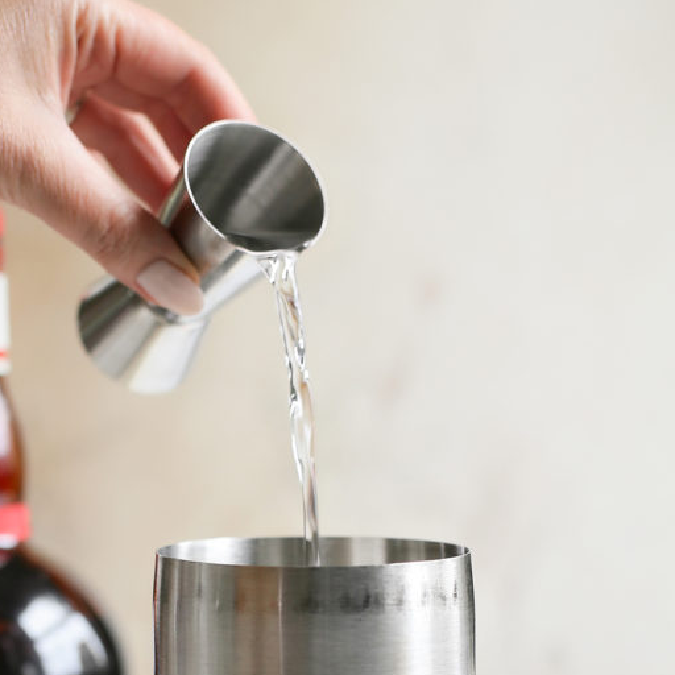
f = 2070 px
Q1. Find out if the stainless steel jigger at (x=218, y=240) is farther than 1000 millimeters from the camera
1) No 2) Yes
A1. 1

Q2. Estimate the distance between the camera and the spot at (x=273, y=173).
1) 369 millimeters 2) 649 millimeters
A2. 2

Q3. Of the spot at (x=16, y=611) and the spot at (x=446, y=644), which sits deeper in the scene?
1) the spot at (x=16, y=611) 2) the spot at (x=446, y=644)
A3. 1

